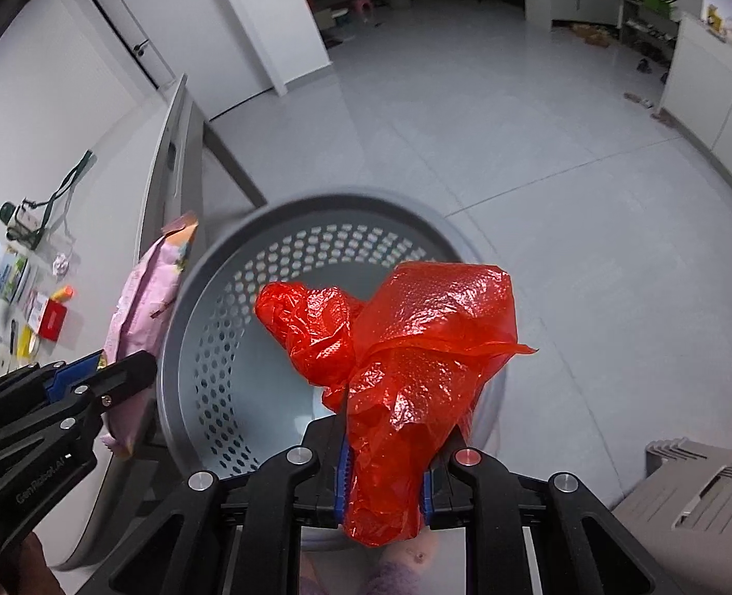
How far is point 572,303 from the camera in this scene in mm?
829

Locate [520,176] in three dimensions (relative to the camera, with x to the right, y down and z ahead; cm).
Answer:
(59.7, -48.6, 108.5)

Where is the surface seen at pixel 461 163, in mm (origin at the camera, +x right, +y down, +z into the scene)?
(381, -552, 1182)

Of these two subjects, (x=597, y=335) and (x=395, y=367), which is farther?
(x=597, y=335)

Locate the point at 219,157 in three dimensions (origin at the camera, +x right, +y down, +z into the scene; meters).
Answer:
(-0.540, -0.523, 1.006)

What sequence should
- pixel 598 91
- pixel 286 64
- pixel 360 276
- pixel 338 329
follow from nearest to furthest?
pixel 338 329 < pixel 360 276 < pixel 598 91 < pixel 286 64

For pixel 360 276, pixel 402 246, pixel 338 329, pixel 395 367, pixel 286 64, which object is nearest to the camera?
pixel 395 367

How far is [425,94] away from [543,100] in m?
0.65

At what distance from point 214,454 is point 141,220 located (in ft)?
0.90

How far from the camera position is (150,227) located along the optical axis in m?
0.31

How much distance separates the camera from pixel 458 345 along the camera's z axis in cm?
8.7

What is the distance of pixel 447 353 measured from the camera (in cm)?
8.5

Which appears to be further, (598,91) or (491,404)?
(598,91)

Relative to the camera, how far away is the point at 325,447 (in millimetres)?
81

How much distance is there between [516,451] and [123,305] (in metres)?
0.87

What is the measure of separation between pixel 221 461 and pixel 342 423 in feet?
0.61

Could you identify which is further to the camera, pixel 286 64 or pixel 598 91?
pixel 286 64

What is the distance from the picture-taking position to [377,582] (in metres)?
0.48

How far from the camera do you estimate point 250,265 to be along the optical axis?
284mm

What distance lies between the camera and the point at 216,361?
0.906 feet

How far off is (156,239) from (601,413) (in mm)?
1050

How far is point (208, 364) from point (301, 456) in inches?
9.07

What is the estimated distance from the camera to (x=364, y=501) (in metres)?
0.07
